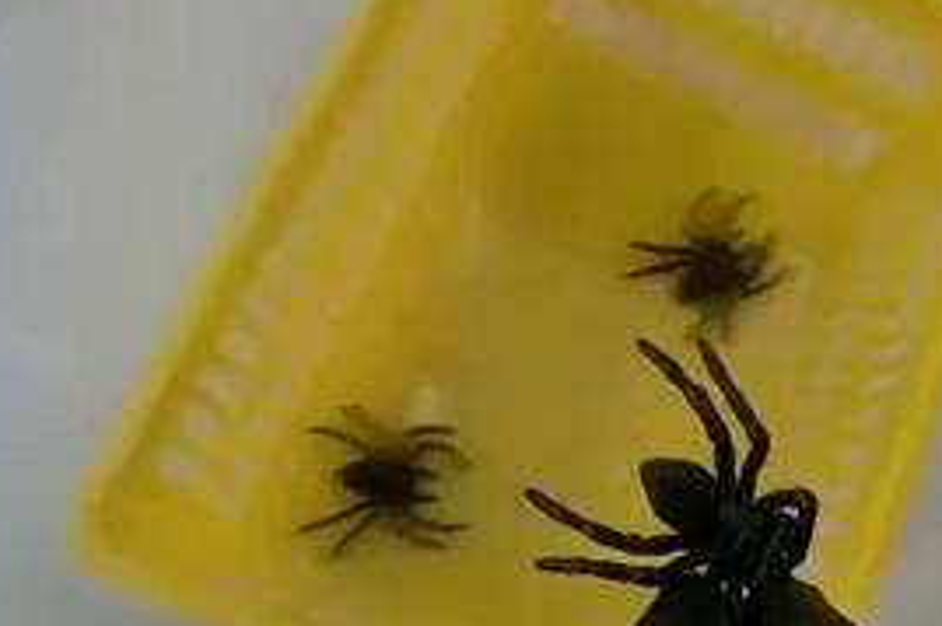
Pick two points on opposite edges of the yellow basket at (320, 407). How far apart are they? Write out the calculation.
Physical span ≈ 11.3 cm
Opposite edges: (270, 149), (911, 478)
Span in pixels = √((911 - 270)² + (478 - 149)²) = 721 px
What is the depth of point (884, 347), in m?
0.206
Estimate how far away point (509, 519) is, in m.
0.222
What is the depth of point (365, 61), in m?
0.185
